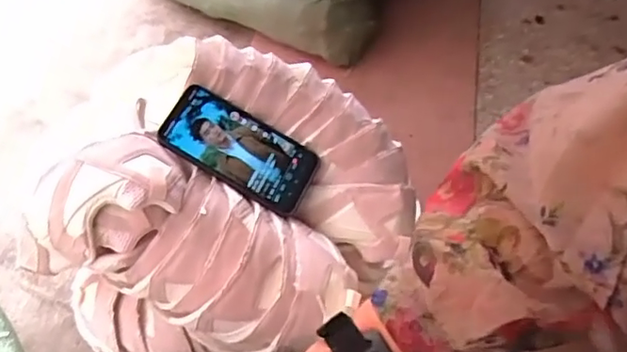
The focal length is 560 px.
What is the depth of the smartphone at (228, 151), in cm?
59.0
